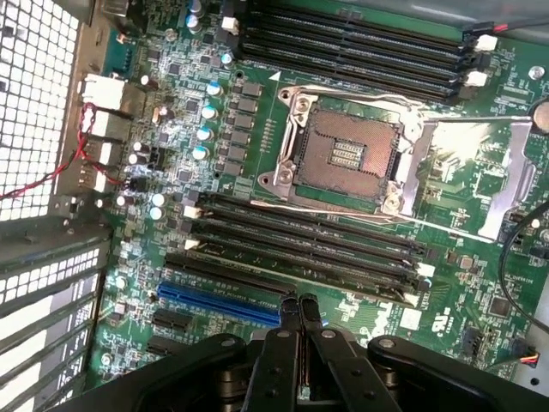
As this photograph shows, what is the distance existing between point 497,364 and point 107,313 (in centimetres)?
26.5

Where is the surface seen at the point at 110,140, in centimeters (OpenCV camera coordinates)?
(-10.5, -4.5, 21.5)

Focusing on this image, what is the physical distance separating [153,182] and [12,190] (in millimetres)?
79

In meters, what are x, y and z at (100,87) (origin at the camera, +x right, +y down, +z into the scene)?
(-0.101, -0.071, 0.195)

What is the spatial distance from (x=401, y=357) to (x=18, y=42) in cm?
19.9

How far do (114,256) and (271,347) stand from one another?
0.576 ft

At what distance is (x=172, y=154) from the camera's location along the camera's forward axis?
0.738 feet

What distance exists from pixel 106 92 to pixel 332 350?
0.185m

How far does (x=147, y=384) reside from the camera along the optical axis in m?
0.080

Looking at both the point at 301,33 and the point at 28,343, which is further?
the point at 301,33

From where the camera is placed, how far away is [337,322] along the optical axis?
22.5cm

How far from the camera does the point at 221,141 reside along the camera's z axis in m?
0.221

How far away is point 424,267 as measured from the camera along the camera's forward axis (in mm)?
200

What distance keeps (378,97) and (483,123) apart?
0.067 meters

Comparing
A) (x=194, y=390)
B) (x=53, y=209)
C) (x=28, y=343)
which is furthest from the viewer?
(x=53, y=209)

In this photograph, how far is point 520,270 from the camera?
21.1 cm

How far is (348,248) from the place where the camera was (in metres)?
0.216

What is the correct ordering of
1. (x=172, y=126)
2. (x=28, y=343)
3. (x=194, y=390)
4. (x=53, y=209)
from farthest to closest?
1. (x=172, y=126)
2. (x=53, y=209)
3. (x=28, y=343)
4. (x=194, y=390)

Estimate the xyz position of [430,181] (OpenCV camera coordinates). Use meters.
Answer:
(0.099, -0.018, 0.212)

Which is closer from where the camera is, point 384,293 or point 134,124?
point 384,293

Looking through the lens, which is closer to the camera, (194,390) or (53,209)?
(194,390)

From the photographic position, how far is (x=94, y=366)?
0.797ft

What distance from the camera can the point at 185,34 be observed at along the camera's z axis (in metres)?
0.218
